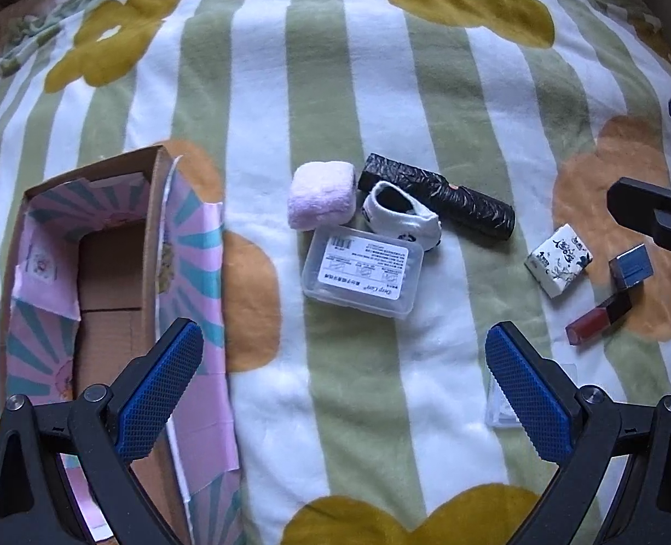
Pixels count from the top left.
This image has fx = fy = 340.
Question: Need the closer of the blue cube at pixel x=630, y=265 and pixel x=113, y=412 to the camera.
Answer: Pixel x=113, y=412 is closer.

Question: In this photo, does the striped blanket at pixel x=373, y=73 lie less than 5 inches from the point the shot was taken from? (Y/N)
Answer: N

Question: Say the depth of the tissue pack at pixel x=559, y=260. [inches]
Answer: About 10.0 inches from the camera.

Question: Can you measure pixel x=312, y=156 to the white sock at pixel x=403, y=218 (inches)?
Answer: Estimated: 4.5 inches.

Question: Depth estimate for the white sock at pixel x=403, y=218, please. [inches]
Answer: Maybe 10.0 inches.

